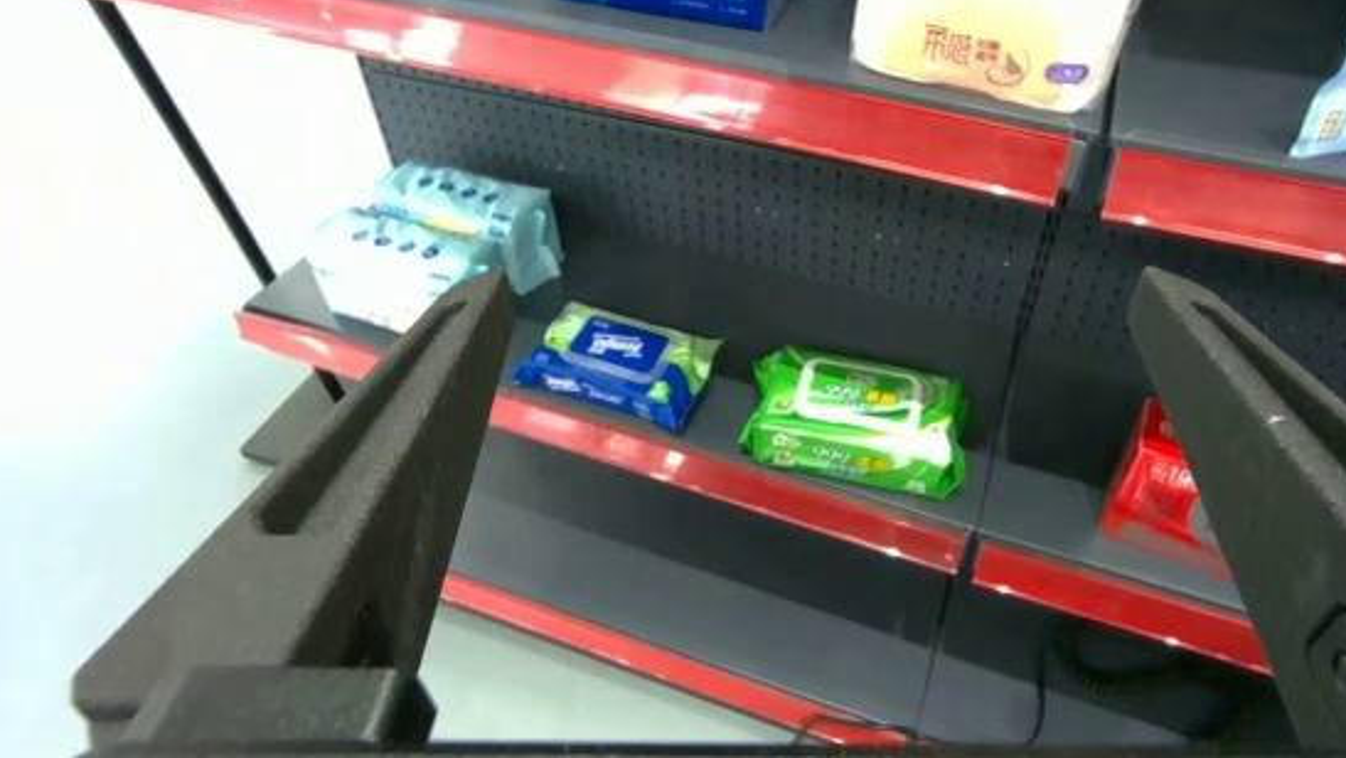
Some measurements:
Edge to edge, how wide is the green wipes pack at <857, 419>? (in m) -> I'd put it at 0.109 meters.
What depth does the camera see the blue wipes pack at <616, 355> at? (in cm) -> Roughly 76.6 centimeters from the viewpoint.
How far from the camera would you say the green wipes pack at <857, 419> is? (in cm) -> I'd say 69.4 centimeters.
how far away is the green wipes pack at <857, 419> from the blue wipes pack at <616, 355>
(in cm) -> About 23.9 centimeters, straight-line.
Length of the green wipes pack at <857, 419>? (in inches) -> Maybe 6.9 inches.
